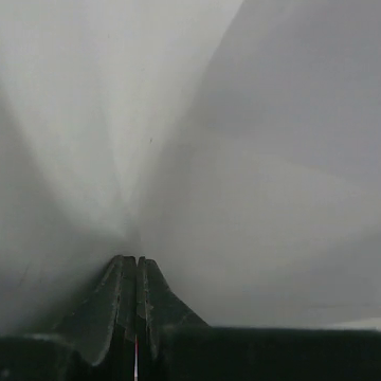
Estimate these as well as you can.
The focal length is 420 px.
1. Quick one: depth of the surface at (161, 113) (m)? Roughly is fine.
I'd say 0.15 m.
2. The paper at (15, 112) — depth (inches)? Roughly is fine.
Around 4 in.
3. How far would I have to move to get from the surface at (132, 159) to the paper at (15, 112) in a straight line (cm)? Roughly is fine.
Roughly 5 cm.
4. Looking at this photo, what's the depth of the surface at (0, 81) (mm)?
85 mm, roughly.
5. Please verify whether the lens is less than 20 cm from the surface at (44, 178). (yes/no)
yes
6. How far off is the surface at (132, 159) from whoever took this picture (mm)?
I'd estimate 138 mm.
